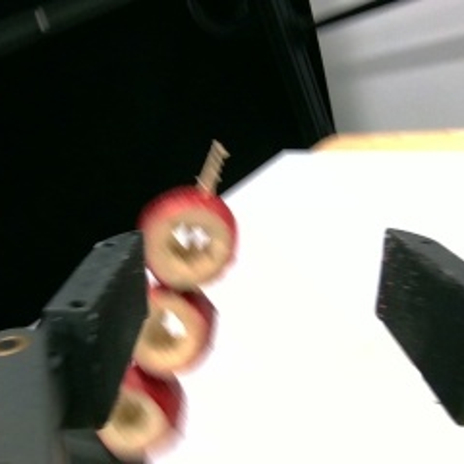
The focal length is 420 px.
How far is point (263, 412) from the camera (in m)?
0.249
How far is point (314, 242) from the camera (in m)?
0.390
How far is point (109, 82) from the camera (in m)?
1.266
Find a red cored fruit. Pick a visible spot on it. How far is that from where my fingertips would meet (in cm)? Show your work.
Where the fingertips would meet: pixel (260, 256), depth ≈ 11.2 cm
Red cored fruit: pixel (173, 347), depth ≈ 13.0 cm
Forward = object depth − fingertip depth = 13.0 − 11.2 = 1.8 cm
Right of the fingertips ≈ -2.6 cm
Down from the fingertips ≈ 2.9 cm
Distance = √(forward² + right² + down²) = √(1.8² + (-2.6)² + 2.9²) = 4.3 cm
